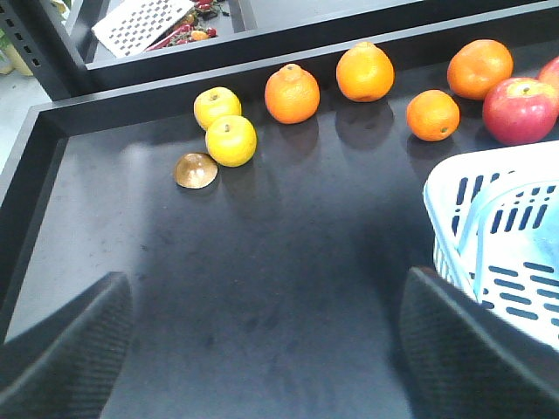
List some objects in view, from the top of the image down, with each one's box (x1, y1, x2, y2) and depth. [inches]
white perforated board: [92, 0, 192, 58]; 39.7 in
red chili pepper: [145, 24, 193, 51]; 38.0 in
orange fruit: [447, 39, 514, 100]; 25.6 in
orange fruit: [336, 41, 395, 102]; 26.9 in
orange fruit: [265, 64, 320, 124]; 27.2 in
red apple: [483, 78, 559, 145]; 22.8 in
yellow apple: [193, 86, 242, 130]; 27.9 in
orange fruit: [406, 90, 460, 141]; 24.4 in
yellow apple: [205, 115, 257, 167]; 25.8 in
white plastic basket: [424, 141, 559, 349]; 19.1 in

